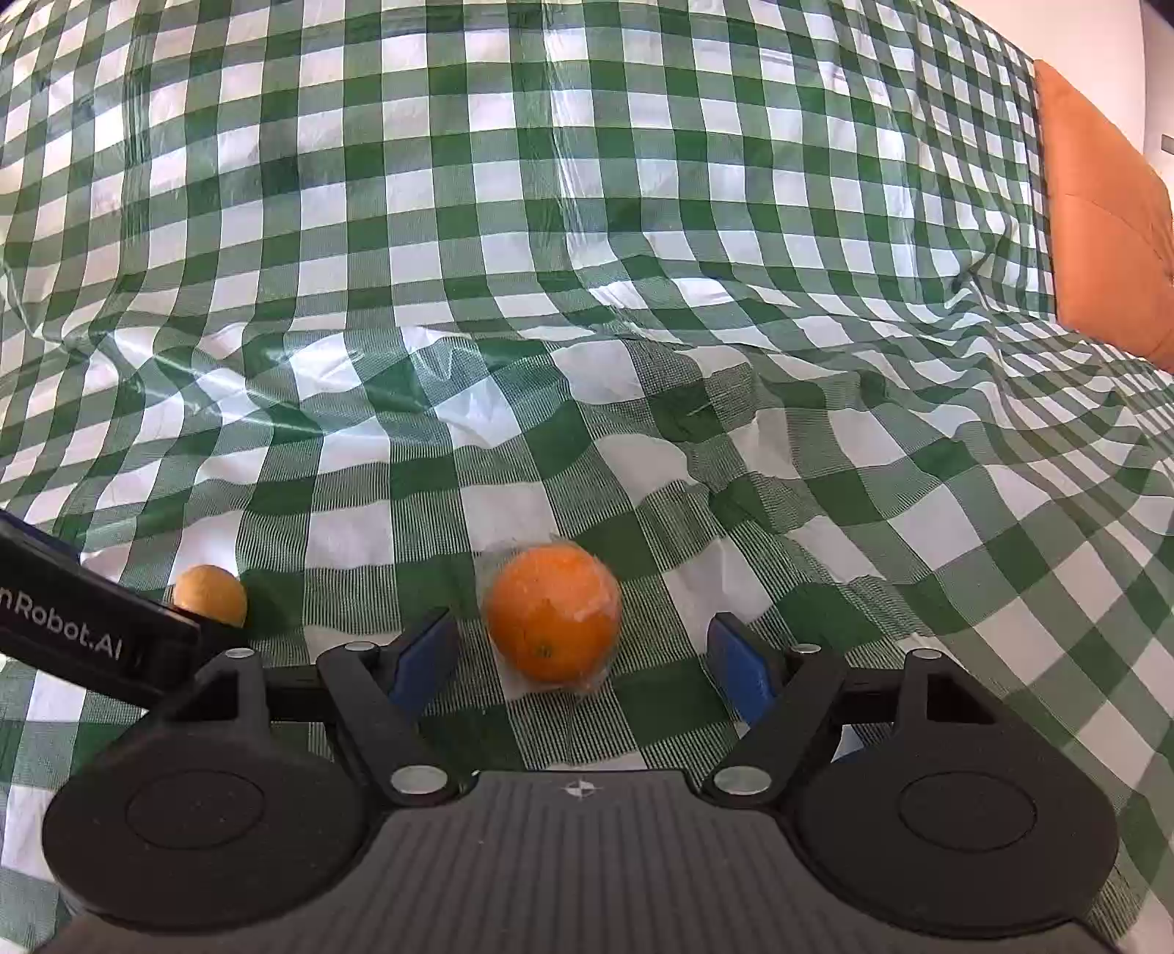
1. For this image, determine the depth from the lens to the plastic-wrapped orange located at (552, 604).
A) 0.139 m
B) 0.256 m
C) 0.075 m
A
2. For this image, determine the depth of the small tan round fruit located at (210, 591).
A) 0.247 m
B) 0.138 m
B
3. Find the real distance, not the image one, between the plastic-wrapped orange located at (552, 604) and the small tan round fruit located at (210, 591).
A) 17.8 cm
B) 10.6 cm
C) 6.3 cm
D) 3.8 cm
B
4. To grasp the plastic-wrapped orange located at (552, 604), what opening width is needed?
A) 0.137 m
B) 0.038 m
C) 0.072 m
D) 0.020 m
B
